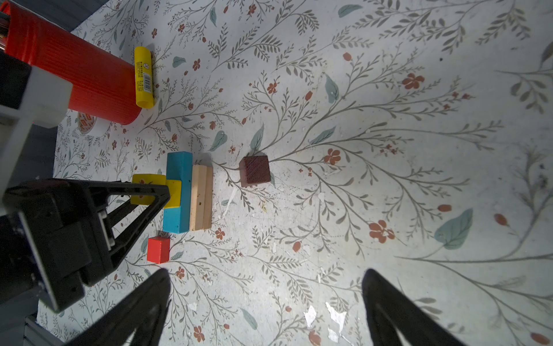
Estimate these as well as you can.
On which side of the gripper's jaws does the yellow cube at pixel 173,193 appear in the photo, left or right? Left
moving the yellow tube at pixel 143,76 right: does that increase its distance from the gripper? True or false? False
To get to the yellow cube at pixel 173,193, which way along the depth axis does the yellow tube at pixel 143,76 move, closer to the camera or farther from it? Closer
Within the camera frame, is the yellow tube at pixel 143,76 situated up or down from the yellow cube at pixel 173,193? Up
